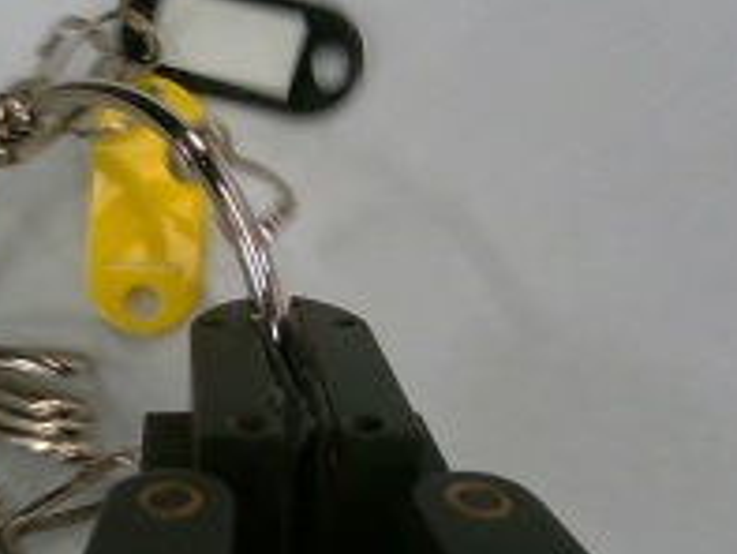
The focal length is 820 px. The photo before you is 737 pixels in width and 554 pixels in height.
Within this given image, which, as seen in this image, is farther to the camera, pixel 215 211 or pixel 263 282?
pixel 215 211

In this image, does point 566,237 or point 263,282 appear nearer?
point 263,282

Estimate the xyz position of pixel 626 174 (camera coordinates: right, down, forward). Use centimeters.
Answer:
(4.4, -1.8, 15.5)

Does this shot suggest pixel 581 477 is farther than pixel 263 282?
Yes

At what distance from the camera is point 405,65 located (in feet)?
0.51

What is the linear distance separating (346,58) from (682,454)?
0.301 ft

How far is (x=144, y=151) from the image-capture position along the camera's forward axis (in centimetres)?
14.7

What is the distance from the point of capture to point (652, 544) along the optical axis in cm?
15.1

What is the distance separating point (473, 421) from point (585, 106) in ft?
0.19

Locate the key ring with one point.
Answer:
(237, 218)

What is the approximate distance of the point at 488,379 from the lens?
153 mm

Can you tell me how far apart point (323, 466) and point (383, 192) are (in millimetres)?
80

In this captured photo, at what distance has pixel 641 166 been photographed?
6.10 inches

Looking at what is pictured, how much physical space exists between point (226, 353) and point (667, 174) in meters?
0.09

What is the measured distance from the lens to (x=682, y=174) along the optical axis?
155 mm

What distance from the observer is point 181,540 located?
0.216 ft

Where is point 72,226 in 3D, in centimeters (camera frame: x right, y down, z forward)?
(-5.8, -1.0, 15.4)

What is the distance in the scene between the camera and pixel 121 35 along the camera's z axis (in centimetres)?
15.4
